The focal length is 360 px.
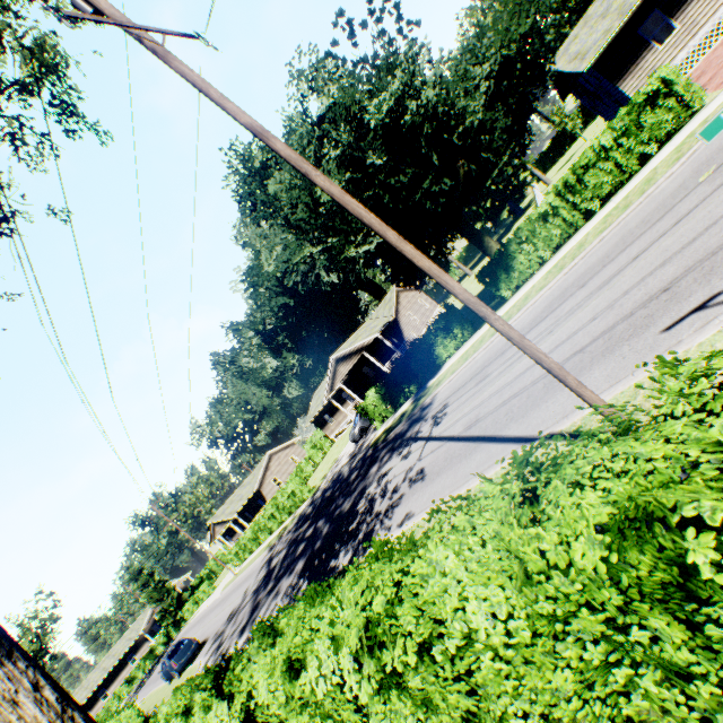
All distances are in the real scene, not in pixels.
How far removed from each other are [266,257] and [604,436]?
55180 mm

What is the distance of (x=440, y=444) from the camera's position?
12023 mm

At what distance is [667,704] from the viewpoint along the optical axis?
236 cm

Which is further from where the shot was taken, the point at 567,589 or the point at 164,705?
the point at 164,705

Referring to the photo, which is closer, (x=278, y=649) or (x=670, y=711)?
(x=670, y=711)

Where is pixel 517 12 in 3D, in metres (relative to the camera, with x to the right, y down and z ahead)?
(5.50, -12.25, 12.70)

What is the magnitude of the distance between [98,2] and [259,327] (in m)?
54.7

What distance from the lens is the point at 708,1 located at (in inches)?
695

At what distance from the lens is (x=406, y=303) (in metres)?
41.2

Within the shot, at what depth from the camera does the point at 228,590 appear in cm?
3591

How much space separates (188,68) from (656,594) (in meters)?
7.36

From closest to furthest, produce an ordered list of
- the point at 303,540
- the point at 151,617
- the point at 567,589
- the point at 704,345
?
the point at 567,589
the point at 704,345
the point at 303,540
the point at 151,617

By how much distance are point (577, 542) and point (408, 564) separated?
228 cm

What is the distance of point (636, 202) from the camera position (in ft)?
38.3

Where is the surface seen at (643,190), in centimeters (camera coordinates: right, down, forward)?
(931, -565, 1194)

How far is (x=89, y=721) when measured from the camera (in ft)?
13.6

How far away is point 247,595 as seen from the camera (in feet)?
77.7

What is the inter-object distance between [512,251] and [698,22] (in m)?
15.3

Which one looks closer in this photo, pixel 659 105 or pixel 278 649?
pixel 278 649

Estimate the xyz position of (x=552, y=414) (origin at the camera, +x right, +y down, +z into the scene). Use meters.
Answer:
(3.93, 1.08, 7.41)

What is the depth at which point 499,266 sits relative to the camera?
17.6m

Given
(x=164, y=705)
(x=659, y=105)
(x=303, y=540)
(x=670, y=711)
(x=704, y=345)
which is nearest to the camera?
(x=670, y=711)

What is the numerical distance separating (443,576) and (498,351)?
1169 centimetres
